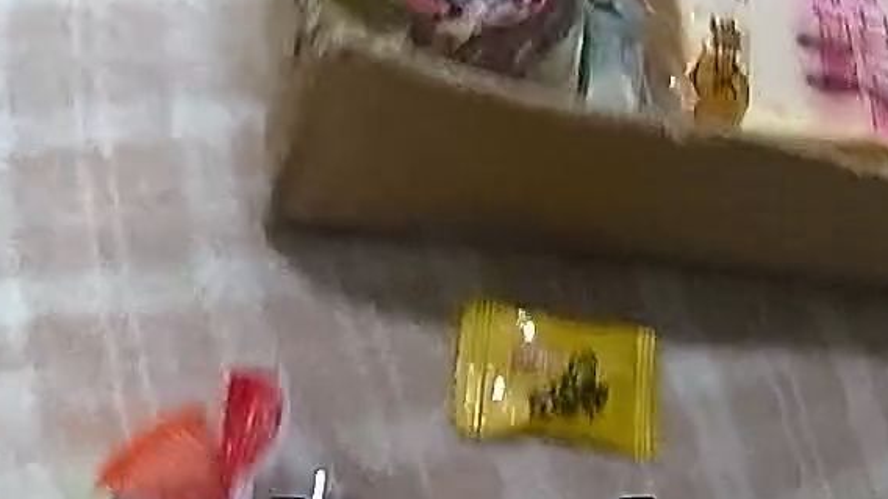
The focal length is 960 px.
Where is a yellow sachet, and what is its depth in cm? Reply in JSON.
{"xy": [529, 376], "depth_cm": 19.6}
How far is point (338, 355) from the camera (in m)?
0.191
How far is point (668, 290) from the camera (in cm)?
22.4
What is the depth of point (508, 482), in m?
0.192
